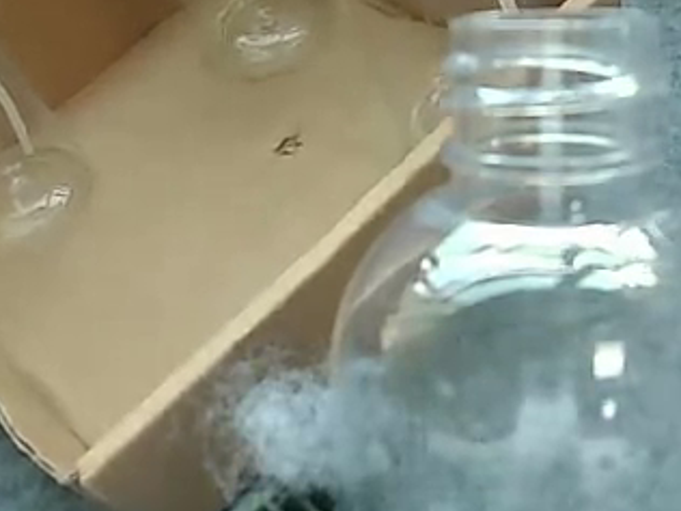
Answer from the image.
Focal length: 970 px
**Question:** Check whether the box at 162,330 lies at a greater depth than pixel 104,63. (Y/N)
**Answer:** N

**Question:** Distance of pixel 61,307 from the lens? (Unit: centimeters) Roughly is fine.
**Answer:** About 26 cm

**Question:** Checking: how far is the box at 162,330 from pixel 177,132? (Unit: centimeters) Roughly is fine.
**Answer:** About 7 cm

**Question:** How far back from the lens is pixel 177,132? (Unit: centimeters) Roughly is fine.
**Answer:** About 28 cm

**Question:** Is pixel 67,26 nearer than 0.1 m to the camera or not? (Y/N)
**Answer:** N

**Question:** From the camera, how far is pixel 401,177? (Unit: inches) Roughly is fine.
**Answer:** About 8 in

